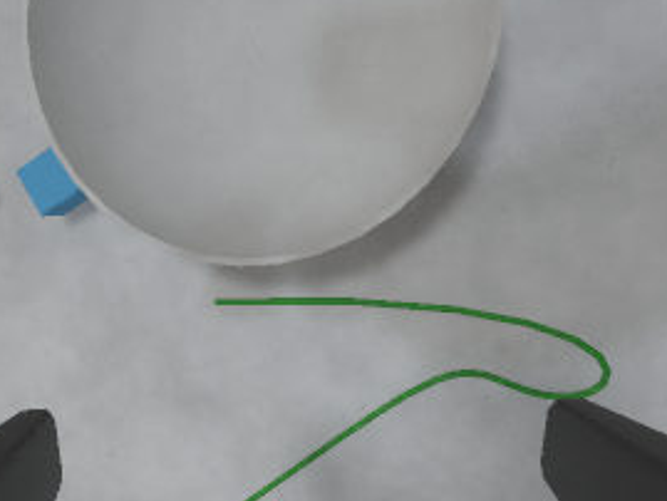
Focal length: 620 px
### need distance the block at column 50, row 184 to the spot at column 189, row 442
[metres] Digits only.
0.152

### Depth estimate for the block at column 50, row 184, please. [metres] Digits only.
0.284

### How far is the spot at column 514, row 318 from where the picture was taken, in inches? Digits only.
11.9

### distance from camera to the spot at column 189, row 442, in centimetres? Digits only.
31.7

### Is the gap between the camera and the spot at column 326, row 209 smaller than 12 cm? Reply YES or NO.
NO

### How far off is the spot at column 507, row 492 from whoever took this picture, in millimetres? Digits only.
311

